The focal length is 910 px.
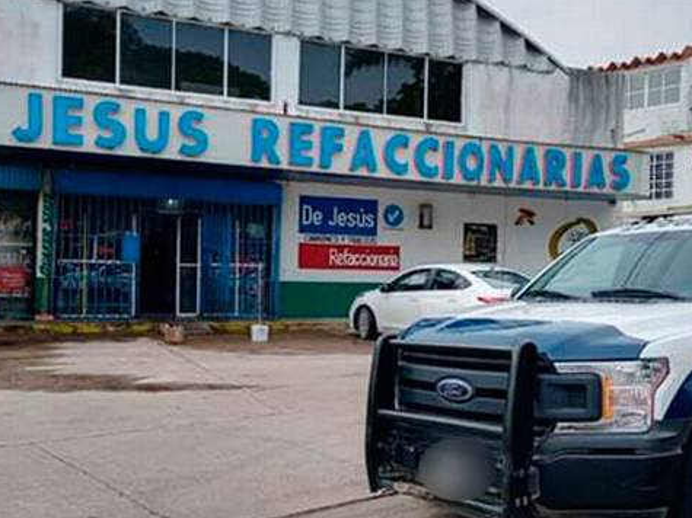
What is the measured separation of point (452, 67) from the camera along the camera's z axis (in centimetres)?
2064

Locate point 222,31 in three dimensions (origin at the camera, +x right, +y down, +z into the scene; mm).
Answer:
(-2459, -4549, 18475)

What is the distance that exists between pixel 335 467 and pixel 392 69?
1451 centimetres

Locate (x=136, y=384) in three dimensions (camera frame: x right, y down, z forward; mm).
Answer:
(-2376, 1433, 10508)

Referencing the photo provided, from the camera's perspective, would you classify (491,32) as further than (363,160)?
Yes

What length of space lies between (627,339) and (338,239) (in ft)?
48.8

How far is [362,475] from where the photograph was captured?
21.9 ft

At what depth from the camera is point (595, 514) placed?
425cm

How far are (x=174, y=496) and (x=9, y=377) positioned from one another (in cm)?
549

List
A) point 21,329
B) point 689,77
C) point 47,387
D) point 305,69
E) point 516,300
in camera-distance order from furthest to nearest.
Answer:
point 689,77 > point 305,69 > point 21,329 > point 47,387 > point 516,300

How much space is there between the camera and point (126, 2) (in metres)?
17.6

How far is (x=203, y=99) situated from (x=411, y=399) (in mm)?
14017

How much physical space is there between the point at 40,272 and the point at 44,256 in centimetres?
30

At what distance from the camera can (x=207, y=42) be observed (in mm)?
18378

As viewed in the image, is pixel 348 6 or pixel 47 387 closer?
pixel 47 387

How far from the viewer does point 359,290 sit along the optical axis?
1926 cm

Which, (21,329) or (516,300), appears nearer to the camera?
(516,300)

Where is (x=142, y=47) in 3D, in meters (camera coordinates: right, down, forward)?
(-3.90, -4.07, 17.85)

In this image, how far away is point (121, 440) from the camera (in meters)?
7.65

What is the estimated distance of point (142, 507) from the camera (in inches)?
232

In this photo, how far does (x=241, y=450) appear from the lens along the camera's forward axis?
291 inches

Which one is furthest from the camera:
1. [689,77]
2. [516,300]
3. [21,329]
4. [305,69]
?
[689,77]

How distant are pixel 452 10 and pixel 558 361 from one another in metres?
17.4
